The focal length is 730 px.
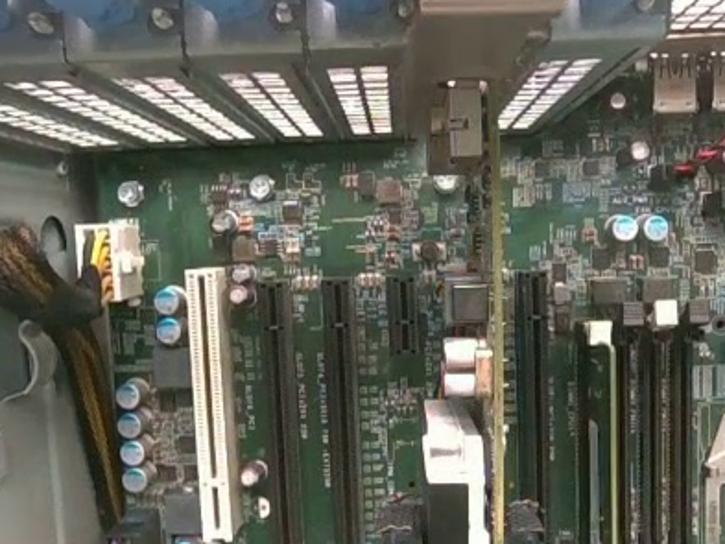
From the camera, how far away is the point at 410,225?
23.3 cm

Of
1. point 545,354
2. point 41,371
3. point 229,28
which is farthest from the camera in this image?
point 545,354

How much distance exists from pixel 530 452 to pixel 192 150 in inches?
5.73

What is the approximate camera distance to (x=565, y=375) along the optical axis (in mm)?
232

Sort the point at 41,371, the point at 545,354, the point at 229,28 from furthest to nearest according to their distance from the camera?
the point at 545,354 > the point at 41,371 > the point at 229,28

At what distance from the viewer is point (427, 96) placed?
0.154m

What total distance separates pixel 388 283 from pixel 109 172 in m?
0.095

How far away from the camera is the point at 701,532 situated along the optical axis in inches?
9.04

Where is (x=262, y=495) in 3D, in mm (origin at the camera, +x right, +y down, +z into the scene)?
(-33, 74, 239)

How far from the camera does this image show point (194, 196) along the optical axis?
237mm

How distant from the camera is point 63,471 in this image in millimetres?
220

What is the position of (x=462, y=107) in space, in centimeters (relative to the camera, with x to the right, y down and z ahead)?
(2.0, -3.3, 14.5)

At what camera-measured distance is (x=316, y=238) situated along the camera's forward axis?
23.5 cm

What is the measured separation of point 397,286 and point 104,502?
0.118 metres

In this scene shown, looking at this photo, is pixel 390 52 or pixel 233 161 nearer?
pixel 390 52

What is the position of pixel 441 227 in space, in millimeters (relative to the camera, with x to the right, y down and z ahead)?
(26, -14, 233)

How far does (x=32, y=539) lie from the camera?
0.201 meters

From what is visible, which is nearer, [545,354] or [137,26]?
[137,26]

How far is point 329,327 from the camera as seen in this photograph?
0.758ft

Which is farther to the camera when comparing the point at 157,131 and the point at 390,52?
the point at 157,131

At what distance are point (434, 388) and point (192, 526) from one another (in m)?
0.090

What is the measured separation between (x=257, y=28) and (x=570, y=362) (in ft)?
0.503

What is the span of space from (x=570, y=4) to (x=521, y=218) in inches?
4.50
